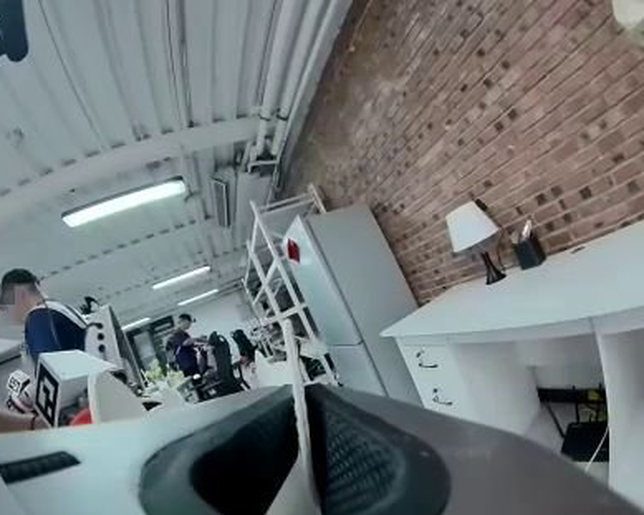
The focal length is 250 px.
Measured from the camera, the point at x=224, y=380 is 2682 mm away.
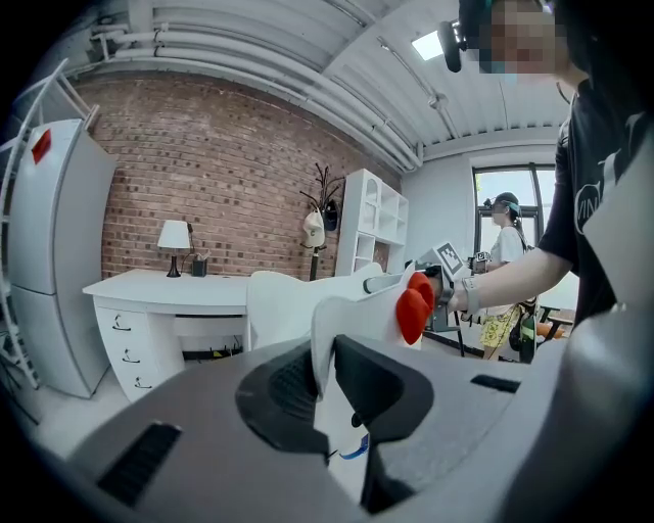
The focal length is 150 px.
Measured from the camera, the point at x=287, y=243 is 1393 mm away.
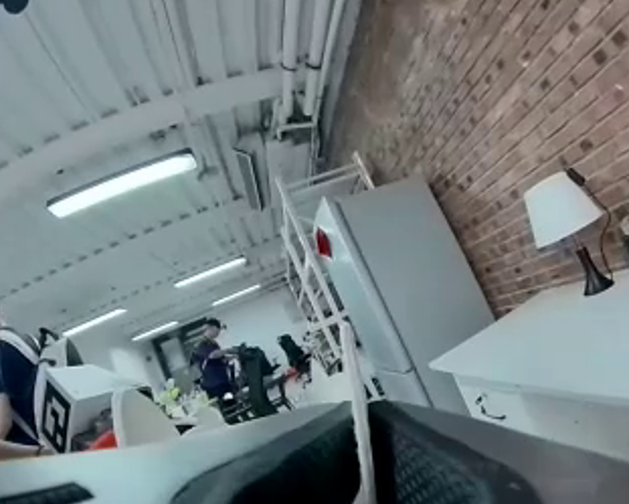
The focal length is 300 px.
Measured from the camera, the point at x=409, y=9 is 1160 mm away.
